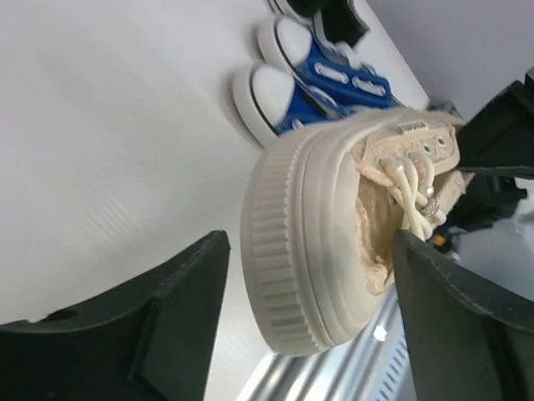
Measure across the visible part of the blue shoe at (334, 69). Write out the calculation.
True size ≈ 18.6 cm
Edges: (259, 27), (392, 102)
Size in the image = √((392 − 259)² + (102 − 27)²) = 153 px
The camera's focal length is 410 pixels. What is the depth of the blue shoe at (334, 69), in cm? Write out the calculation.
Depth = focal length × true size ÷ size in the image = 410 × 18.6 ÷ 153 = 49.8 cm
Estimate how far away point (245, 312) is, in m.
0.371
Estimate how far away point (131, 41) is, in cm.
37.4
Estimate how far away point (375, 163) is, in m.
0.205
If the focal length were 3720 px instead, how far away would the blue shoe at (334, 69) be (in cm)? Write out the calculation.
Depth = focal length × true size ÷ size in the image = 3720 × 18.6 ÷ 153 = 452.2 cm
